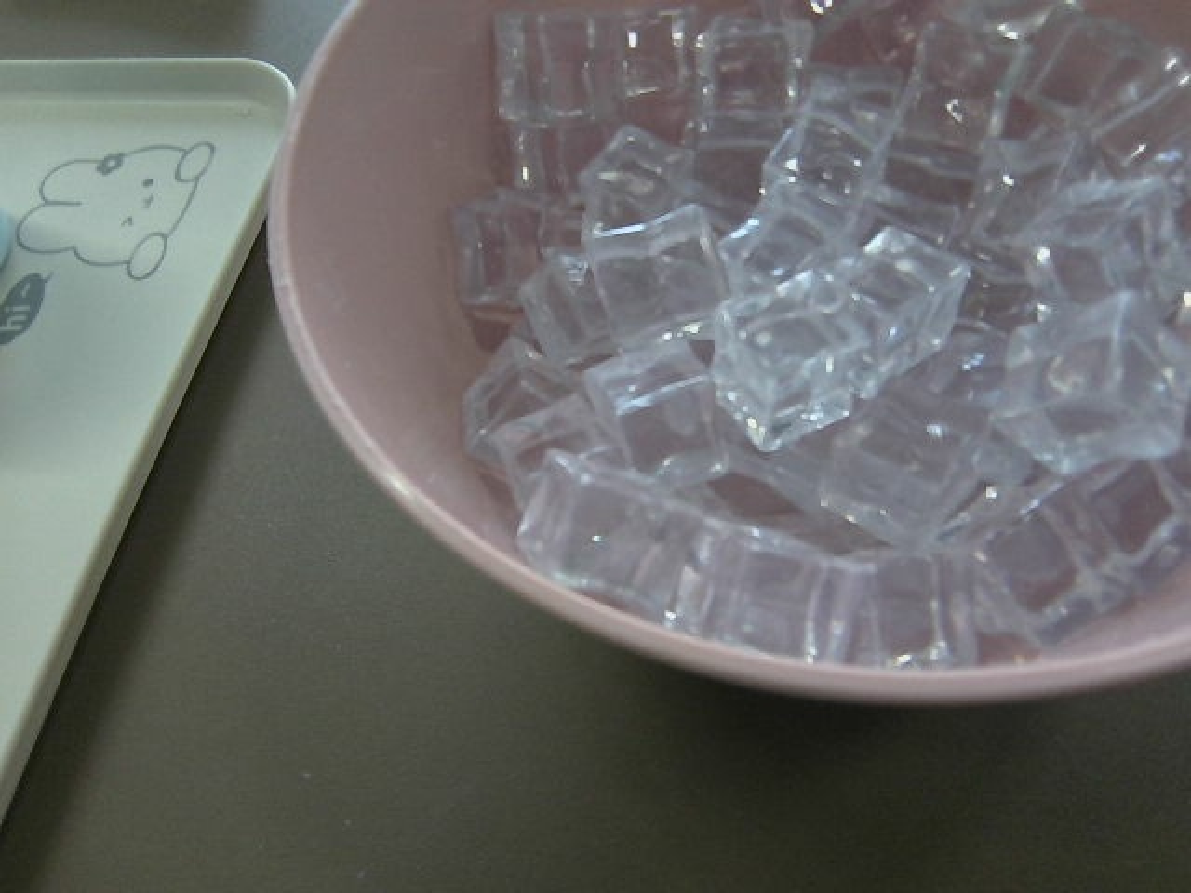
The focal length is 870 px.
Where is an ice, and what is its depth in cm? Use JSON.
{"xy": [652, 395], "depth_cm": 16.7}
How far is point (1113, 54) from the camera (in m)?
0.180
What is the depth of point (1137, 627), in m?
0.134
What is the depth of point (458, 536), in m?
0.116
